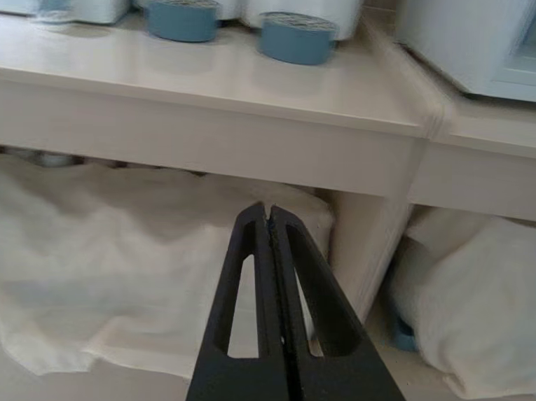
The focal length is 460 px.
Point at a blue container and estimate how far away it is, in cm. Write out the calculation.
Location: (182, 15)
Opposite edges: (146, 14), (217, 21)
Size in the image = sqrt((217 - 146)**2 + (21 - 14)**2) = 71 px
Actual size ~ 11.3 cm
Distance = focal length * actual size / size in the image = 460 * 11.3 / 71 = 73.2 cm
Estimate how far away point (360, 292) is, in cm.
71.8
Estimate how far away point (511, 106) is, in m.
0.650
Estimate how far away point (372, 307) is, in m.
0.995
